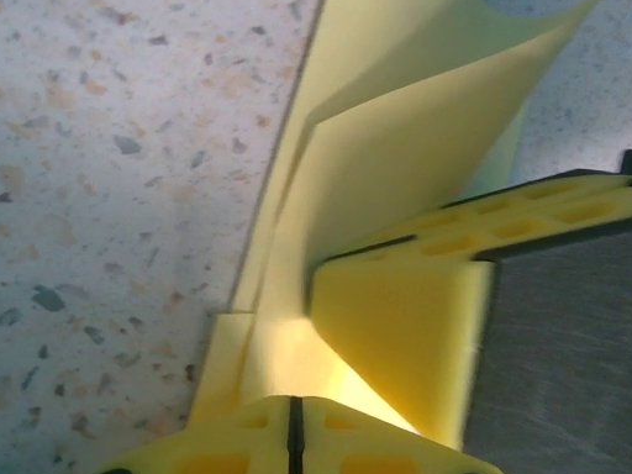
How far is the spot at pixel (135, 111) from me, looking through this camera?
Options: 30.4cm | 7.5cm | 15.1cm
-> 7.5cm
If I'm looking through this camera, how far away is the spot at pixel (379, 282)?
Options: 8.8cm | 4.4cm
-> 8.8cm
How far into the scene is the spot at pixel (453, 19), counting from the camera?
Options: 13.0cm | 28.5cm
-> 13.0cm
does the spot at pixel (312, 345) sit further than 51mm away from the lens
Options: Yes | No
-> Yes
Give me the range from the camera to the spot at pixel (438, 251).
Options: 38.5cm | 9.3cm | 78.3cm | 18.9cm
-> 9.3cm
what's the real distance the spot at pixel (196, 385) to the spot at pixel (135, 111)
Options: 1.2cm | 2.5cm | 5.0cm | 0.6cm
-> 5.0cm
